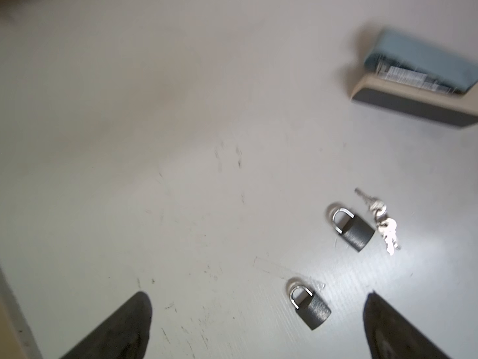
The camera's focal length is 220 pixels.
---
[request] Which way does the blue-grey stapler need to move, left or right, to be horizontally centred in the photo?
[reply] left
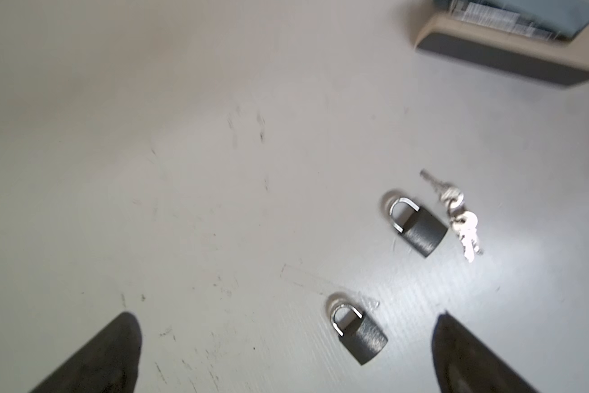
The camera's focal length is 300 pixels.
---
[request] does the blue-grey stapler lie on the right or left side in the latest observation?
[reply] right
